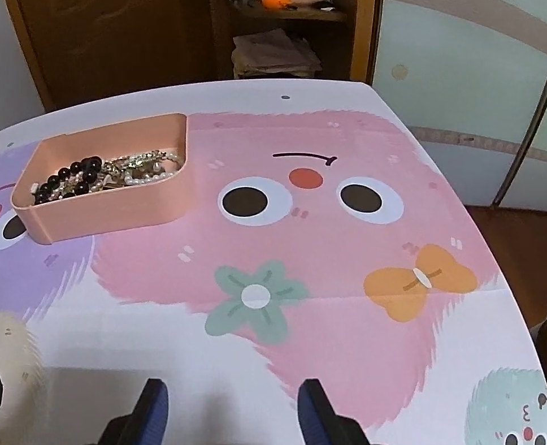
### Which lies at a shorter distance from the camera: the spot at (470,111) or the jewelry located at (101,174)?
The jewelry located at (101,174) is in front.

### Which of the spot at (226,225) and the spot at (218,16) is at the front, depth-wise?
It looks like the spot at (226,225) is nearer.

### Measure the spot at (134,213) to the jewelry located at (101,174), straight line.
About 75 mm.

### how about the spot at (108,294), is it farther than 100 mm from the camera
Answer yes or no.
Yes

### Depth comparison between the spot at (21,227) and the spot at (119,147): which is farther?
The more distant is the spot at (119,147).

### the camera and the spot at (134,213) less than 400 mm apart? Answer yes or no.
Yes

